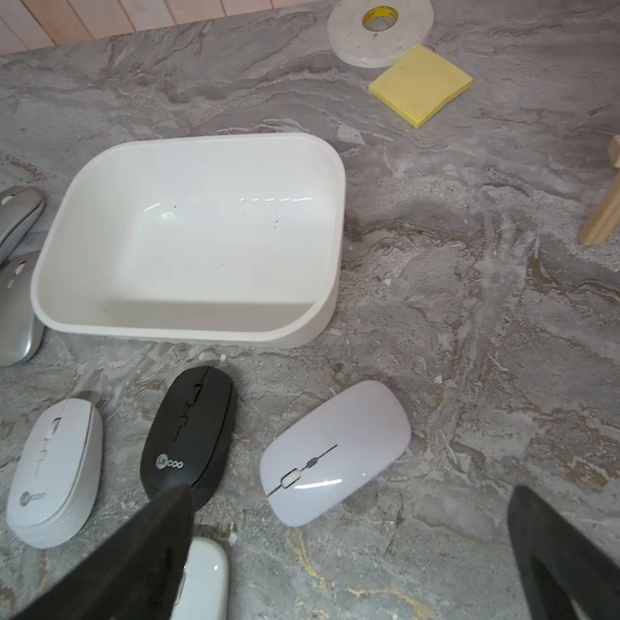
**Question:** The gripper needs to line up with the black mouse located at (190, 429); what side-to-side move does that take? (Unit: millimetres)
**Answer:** left by 118

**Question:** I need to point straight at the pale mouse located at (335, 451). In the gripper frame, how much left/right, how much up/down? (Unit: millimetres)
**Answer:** left by 12; down by 103

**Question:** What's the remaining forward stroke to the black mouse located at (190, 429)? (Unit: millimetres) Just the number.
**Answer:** 126

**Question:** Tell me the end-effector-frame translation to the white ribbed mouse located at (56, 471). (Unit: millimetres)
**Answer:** left by 221; down by 132; forward by 116

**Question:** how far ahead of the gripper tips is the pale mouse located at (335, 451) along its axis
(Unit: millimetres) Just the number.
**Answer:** 109

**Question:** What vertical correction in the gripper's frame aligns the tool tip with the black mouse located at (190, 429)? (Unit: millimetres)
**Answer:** down by 101

